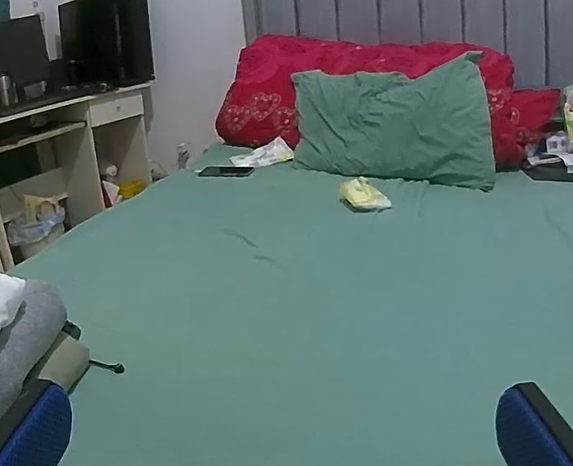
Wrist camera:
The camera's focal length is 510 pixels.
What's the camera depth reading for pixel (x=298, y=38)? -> 1851 millimetres
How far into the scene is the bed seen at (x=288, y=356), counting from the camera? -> 663 millimetres
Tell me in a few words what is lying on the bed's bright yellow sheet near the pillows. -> The sheet is green; a phone and crumpled packaging lie there
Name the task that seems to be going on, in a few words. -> Possibly tidying items off a bed
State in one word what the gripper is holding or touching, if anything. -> Nothing
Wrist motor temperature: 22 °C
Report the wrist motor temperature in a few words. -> 22 °C
